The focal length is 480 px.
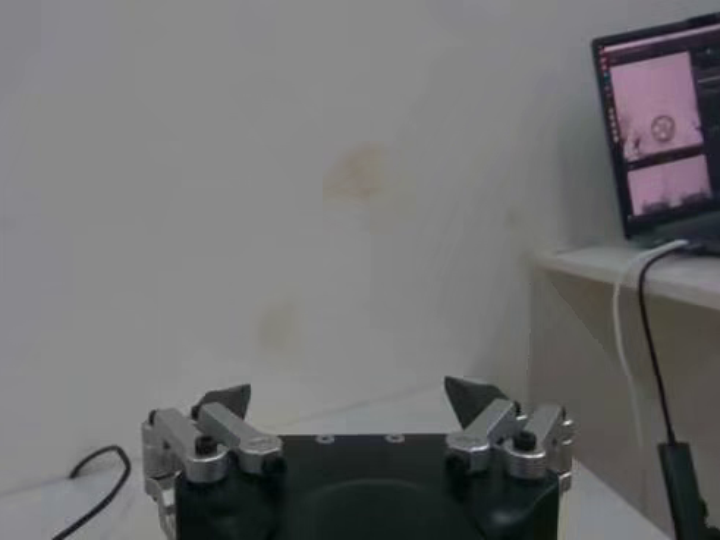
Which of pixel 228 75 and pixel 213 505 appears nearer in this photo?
pixel 213 505

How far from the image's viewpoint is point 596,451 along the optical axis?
2.557ft

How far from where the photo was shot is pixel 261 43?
24.10 inches

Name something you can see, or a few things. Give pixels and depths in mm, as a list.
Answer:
- laptop [691, 134]: 651 mm

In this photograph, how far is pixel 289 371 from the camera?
2.215 feet

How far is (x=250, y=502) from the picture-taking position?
131mm

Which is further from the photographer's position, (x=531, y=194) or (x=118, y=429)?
(x=531, y=194)

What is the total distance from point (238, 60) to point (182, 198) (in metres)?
0.190

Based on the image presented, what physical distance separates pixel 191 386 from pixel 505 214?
1.658 ft

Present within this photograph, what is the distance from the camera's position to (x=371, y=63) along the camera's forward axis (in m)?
0.643

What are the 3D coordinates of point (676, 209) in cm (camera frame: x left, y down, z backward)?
(-40.5, -7.8, -64.6)

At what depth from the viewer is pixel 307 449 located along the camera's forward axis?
0.159 m

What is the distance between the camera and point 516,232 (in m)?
0.717

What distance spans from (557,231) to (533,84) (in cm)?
21.1

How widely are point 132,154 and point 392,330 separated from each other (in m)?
0.421

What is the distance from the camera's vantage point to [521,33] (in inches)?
26.74

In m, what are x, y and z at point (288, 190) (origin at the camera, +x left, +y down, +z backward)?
(0.097, -0.107, -0.645)

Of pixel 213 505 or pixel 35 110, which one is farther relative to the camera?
pixel 35 110
